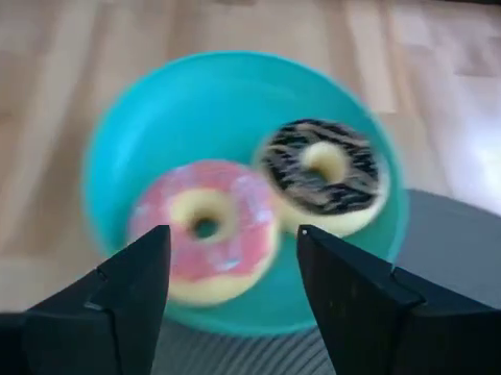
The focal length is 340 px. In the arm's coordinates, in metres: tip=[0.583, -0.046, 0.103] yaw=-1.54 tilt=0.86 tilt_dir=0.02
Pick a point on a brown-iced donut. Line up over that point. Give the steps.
Brown-iced donut: pixel (326, 178)
Spot straight below the gripper: (227, 287)
Gap right in the picture ≈ 0.062 m
Gap up in the picture ≈ 0.068 m
Picture right, in the arm's axes = (cos(yaw), sin(yaw)) = (cos(-1.54), sin(-1.54)) = (0.031, -1.000)
Picture up, in the arm's axes = (-sin(yaw), cos(yaw)) = (1.000, 0.031)
Move = gap right * picture right + gap up * picture up = 0.062 * (0.031, -1.000) + 0.068 * (1.000, 0.031) = (0.070, -0.060) m
Target = tip + move = (0.583, -0.046) + (0.070, -0.060) = (0.653, -0.106) m
Length of the move = sqrt(0.070^2 + (-0.060)^2) = 0.092 m
Lined up before the move (within 0.02 m)? 0.092 >= 0.02, so no
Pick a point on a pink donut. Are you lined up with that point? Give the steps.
Pink donut: pixel (210, 240)
Spot straight below the gripper: (227, 287)
Gap right in the picture ≈ -0.008 m
Gap up in the picture ≈ 0.023 m
Picture right, in the arm's axes = (cos(yaw), sin(yaw)) = (cos(-1.54), sin(-1.54)) = (0.031, -1.000)
Picture up, in the arm's axes = (-sin(yaw), cos(yaw)) = (1.000, 0.031)
Move = gap right * picture right + gap up * picture up = -0.008 * (0.031, -1.000) + 0.023 * (1.000, 0.031) = (0.023, 0.009) m
Target = tip + move = (0.583, -0.046) + (0.023, 0.009) = (0.606, -0.037) m
Length of the move = sqrt(0.023^2 + 0.009^2) = 0.025 m
Lined up (within 0.02 m)? 0.025 >= 0.02, so no
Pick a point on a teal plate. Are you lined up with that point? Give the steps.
Teal plate: pixel (127, 156)
Spot straight below the gripper: (227, 287)
Gap right in the picture ≈ -0.064 m
Gap up in the picture ≈ 0.091 m
Picture right, in the arm's axes = (cos(yaw), sin(yaw)) = (cos(-1.54), sin(-1.54)) = (0.031, -1.000)
Picture up, in the arm's axes = (-sin(yaw), cos(yaw)) = (1.000, 0.031)
Move = gap right * picture right + gap up * picture up = -0.064 * (0.031, -1.000) + 0.091 * (1.000, 0.031) = (0.089, 0.067) m
Target = tip + move = (0.583, -0.046) + (0.089, 0.067) = (0.672, 0.021) m
Length of the move = sqrt(0.089^2 + 0.067^2) = 0.111 m
Lined up (within 0.02 m)? 0.111 >= 0.02, so no
